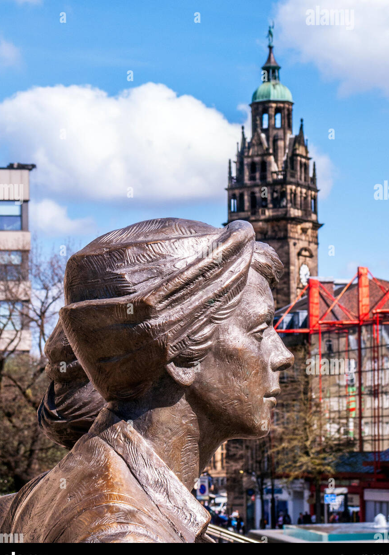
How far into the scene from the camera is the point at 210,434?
2146 mm

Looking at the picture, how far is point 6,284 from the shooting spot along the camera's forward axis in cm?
2513

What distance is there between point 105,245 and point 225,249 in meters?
0.26

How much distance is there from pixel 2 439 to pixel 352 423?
29158 mm

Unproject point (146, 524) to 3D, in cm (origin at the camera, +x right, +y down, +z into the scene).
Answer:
(-9, 46, 179)

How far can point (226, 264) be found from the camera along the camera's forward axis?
2.09m

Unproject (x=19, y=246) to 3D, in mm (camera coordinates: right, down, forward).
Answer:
(-6053, -1086, 33548)

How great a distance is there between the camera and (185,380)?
2.04 m

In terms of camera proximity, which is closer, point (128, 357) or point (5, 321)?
point (128, 357)

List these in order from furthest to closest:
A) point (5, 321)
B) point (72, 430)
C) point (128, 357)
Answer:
1. point (5, 321)
2. point (72, 430)
3. point (128, 357)

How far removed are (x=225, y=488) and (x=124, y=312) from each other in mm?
67824

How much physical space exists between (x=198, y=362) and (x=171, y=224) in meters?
0.32

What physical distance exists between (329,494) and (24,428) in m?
16.0

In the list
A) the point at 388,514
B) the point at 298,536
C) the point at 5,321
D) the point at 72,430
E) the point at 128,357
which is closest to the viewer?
the point at 128,357

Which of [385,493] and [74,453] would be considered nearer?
[74,453]

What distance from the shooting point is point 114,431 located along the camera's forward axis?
2.04 meters

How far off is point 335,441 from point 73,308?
1601 inches

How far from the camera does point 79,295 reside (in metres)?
2.10

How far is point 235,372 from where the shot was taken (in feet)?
6.87

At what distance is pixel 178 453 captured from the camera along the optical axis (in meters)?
2.08

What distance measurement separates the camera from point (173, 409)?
2068mm

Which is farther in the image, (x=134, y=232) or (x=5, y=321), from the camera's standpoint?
(x=5, y=321)

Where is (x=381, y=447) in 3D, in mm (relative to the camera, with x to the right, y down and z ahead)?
(9650, 8749, 49891)
